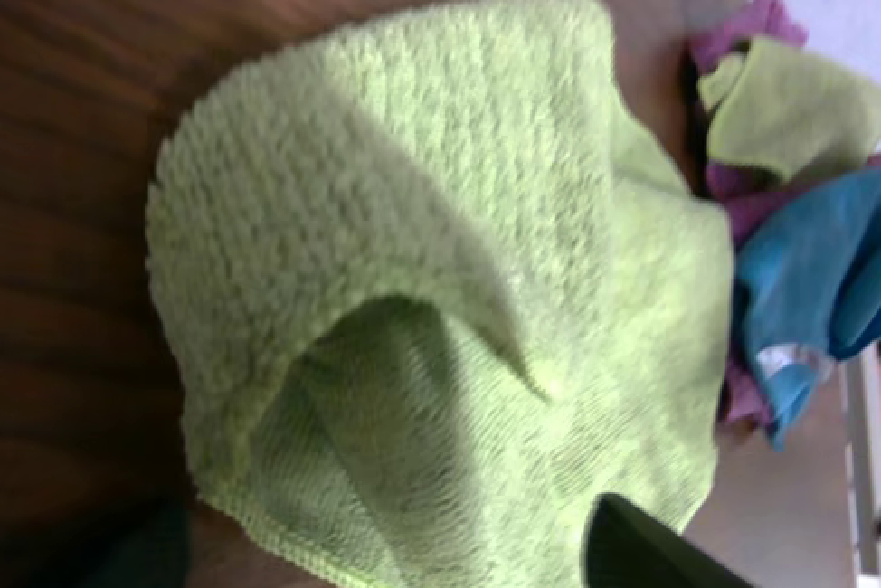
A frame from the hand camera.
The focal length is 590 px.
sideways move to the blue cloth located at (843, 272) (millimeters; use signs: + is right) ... 258
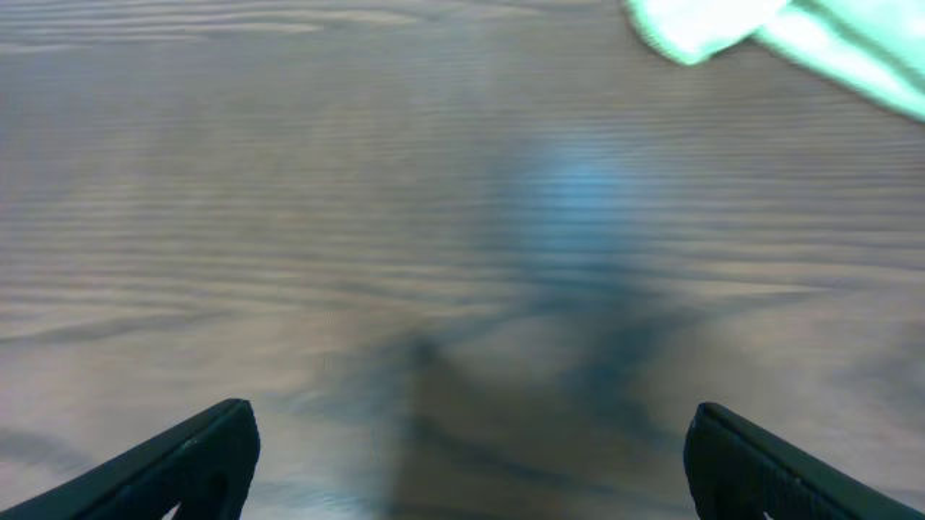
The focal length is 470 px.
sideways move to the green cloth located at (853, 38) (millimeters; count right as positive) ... 195
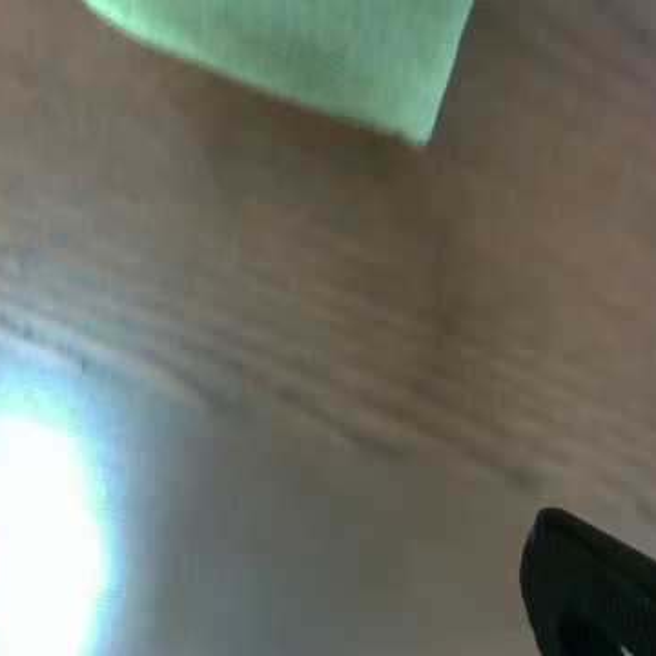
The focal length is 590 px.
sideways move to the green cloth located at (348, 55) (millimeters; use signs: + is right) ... 43
